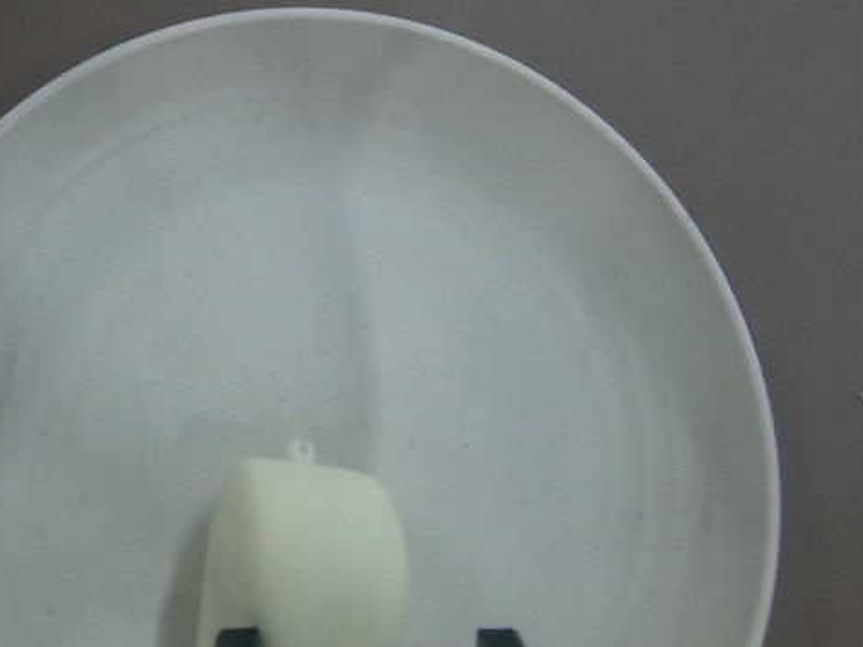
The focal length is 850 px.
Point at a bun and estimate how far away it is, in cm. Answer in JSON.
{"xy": [311, 546], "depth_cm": 17.0}
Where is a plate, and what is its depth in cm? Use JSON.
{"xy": [311, 199], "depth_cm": 21.2}
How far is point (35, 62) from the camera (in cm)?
22.0
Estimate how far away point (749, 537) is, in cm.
19.1
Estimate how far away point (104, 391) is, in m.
0.196
